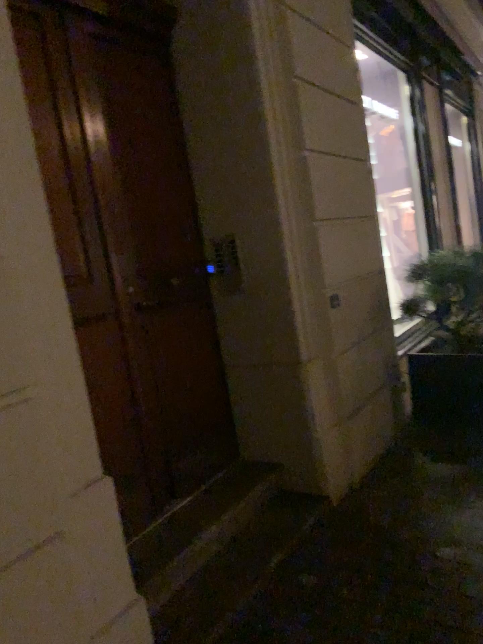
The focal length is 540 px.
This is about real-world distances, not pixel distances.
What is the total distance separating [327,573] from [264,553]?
312 mm

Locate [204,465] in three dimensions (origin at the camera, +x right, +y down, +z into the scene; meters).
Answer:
(-0.19, 0.80, 2.85)

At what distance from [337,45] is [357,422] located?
7.46ft

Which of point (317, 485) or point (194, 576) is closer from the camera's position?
point (194, 576)

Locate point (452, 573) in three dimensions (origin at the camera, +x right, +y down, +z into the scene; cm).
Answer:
(84, 103, 213)

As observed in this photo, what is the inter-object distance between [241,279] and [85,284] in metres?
0.96

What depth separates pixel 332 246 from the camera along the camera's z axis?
3.07 metres

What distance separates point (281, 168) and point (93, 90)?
984mm

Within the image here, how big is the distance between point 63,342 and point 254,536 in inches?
60.2

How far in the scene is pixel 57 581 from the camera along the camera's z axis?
4.55 feet

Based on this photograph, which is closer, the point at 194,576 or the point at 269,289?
the point at 194,576

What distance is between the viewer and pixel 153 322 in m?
2.64

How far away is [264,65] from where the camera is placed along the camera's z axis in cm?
271

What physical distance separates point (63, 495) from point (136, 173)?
1.67 meters

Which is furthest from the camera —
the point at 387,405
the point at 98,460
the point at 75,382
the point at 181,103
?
the point at 387,405

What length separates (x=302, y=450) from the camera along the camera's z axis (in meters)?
2.92

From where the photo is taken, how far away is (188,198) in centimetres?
297

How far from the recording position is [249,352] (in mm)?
3029

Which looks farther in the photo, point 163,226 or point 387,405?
point 387,405

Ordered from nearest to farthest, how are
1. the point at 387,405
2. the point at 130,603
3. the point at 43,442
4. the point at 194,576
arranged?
the point at 43,442
the point at 130,603
the point at 194,576
the point at 387,405

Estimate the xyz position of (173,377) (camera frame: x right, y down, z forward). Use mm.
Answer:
(-340, 318, 2727)

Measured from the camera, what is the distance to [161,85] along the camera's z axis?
285 centimetres

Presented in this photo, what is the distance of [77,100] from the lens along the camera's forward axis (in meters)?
2.35
